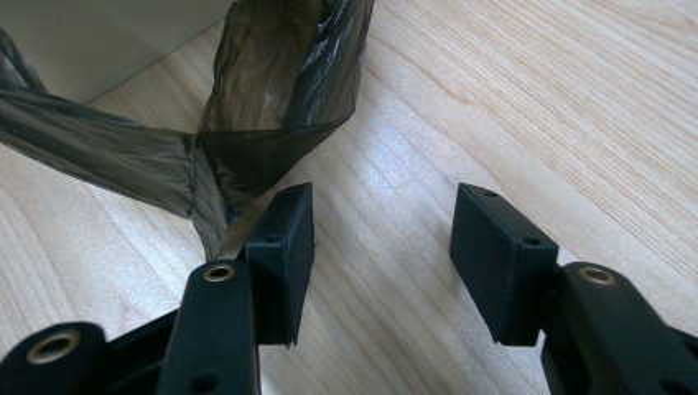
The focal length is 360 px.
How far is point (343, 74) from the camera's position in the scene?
11.4cm

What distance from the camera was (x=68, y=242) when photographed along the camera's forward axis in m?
0.112

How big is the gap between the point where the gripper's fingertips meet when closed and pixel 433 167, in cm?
2.7

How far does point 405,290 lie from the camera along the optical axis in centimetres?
10.6

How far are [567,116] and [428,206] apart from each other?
0.063 meters

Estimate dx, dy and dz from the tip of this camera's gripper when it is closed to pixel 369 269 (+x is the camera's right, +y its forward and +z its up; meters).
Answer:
(-0.002, -0.004, -0.015)

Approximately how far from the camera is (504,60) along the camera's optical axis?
137mm

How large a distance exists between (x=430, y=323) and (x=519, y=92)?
0.089 metres

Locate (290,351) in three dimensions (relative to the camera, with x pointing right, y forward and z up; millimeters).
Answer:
(-16, 100, -43)

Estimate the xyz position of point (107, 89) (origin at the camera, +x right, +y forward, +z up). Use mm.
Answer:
(-90, 133, 40)

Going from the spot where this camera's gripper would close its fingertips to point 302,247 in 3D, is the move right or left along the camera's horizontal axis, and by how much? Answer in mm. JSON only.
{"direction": "left", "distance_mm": 19}

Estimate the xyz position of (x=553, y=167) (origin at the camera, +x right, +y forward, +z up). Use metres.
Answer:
(0.069, 0.120, 0.010)

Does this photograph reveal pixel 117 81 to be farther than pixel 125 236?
Yes

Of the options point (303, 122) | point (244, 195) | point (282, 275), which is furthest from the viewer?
point (303, 122)

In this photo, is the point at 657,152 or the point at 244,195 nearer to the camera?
the point at 244,195

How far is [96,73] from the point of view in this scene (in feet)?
0.413

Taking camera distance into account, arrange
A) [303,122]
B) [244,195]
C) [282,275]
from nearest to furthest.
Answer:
[282,275] → [244,195] → [303,122]

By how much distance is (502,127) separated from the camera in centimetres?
12.6

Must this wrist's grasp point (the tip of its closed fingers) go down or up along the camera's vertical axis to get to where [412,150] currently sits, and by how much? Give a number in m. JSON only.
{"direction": "up", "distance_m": 0.023}

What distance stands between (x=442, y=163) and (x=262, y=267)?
0.246ft

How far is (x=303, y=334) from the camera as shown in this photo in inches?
3.99

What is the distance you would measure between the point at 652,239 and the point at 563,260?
0.099ft

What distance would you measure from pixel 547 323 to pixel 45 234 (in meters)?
0.142

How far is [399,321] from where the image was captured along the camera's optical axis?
102mm

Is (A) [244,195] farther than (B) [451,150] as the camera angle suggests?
No

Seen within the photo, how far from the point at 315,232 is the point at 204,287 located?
0.172 feet

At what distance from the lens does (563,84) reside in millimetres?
133
